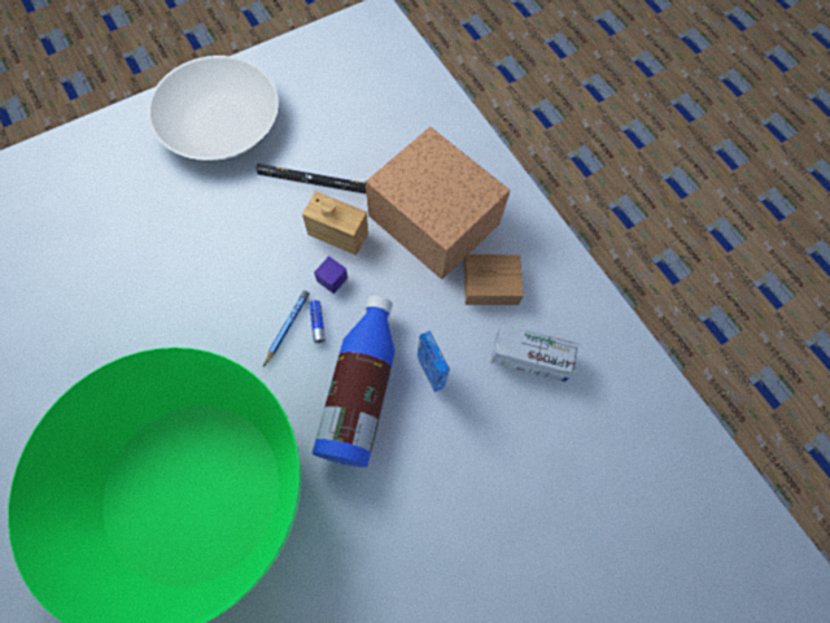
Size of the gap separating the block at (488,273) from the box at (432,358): 8 cm
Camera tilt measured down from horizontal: 69 deg
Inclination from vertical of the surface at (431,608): 90 deg
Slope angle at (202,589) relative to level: 54 deg
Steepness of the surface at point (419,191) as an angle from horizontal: 0 deg
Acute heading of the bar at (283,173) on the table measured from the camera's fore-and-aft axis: 84 deg
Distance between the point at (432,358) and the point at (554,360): 15 cm
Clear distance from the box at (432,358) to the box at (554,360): 6 cm
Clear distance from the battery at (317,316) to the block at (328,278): 2 cm
